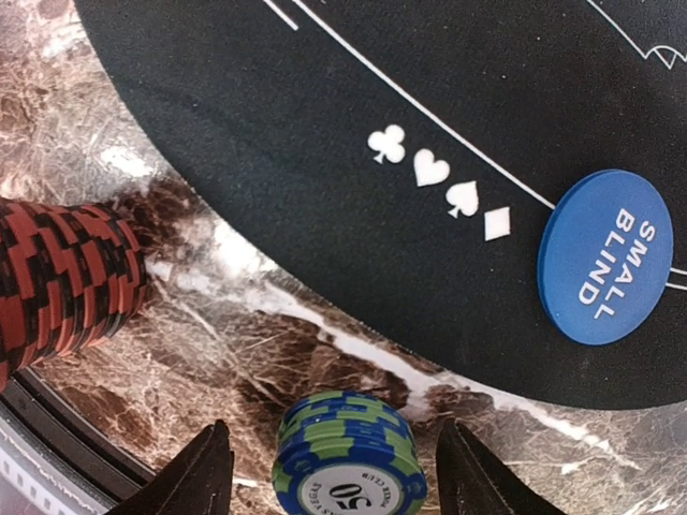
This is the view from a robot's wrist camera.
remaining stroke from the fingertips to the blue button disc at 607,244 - 0.9 centimeters
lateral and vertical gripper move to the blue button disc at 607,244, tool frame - 7.0 centimeters to the right / 5.7 centimeters up
